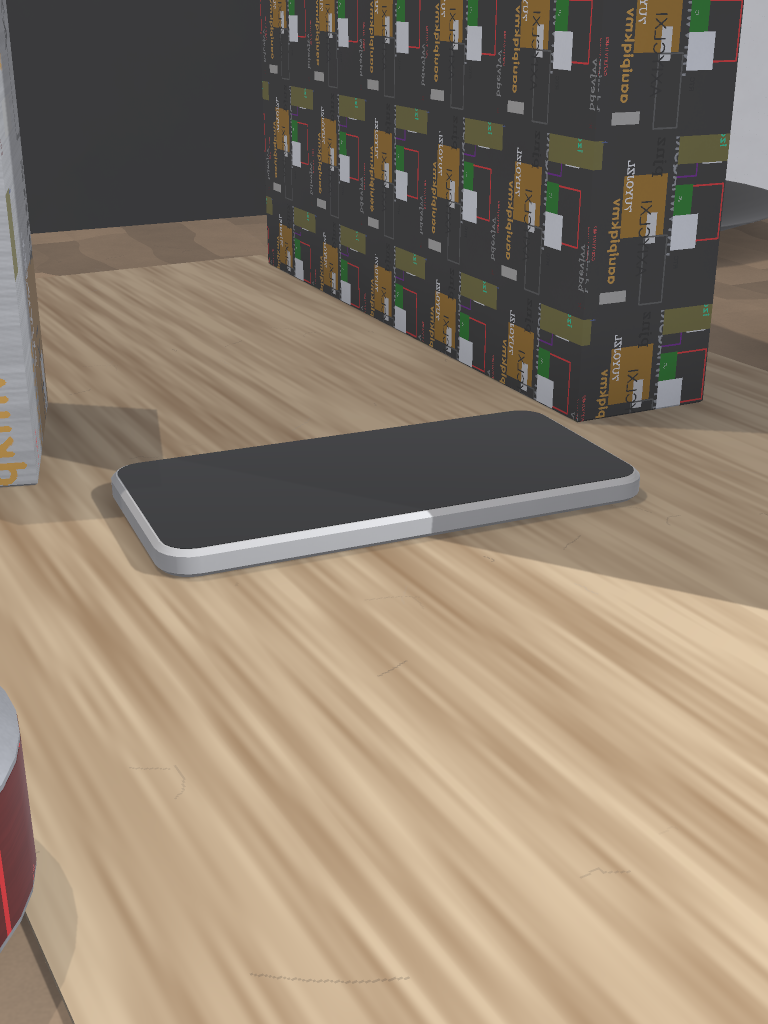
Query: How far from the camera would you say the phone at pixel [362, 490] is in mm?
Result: 373 millimetres
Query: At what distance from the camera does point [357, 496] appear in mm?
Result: 369 millimetres
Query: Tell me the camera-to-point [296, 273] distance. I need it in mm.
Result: 677 millimetres
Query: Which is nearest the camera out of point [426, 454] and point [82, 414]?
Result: point [426, 454]
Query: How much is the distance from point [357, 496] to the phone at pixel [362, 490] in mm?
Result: 5 millimetres
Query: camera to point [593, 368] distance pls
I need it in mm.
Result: 451 millimetres
